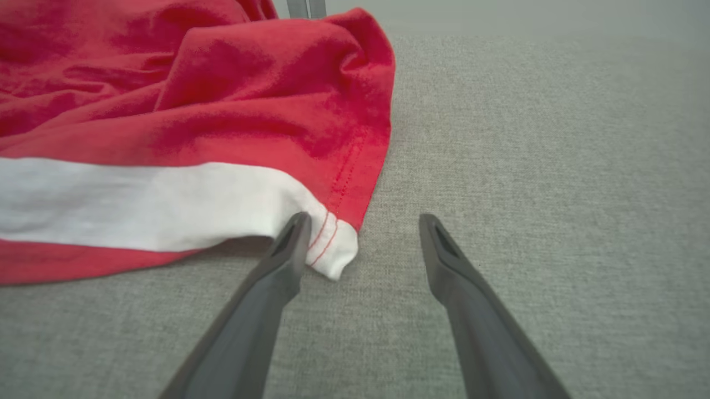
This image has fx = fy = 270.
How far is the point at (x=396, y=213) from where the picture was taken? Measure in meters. 0.123 m.
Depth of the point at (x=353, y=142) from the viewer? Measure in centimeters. It's roughly 13.7 cm from the lens.
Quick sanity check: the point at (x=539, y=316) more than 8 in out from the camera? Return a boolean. false
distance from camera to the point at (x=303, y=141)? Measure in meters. Close to 0.125 m.
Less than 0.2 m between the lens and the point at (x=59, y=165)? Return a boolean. true
